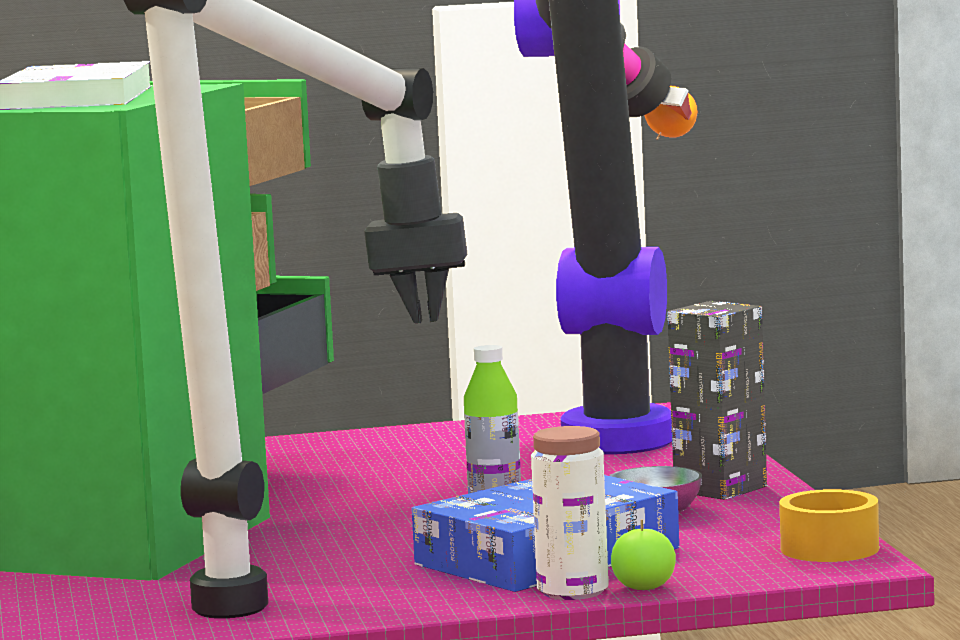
> Say the depth of the book seen at <74, 85>.
9.1 feet.
> Camera distance of the spot at pixel <570, 343>?
14.5 feet.
> Camera distance of the bottle seen at <491, 423>?
9.7 feet.
> Estimate the distance from the camera to the spot at pixel <170, 526>.
9.2 feet.
> From the camera's viewpoint, is the jar seen at <569, 512> closer in than the spot at pixel <371, 247>? Yes or no?
Yes.
> If I drew a straight line from the bottle seen at <491, 423> to the box seen at <718, 396>, how long would it be?
0.8 feet.
> Which is the more distant of the spot at pixel <567, 17> and the spot at pixel <455, 598>?
The spot at pixel <567, 17>.
> What depth would a depth sensor at the camera report for the box seen at <718, 396>?
9.7 feet.
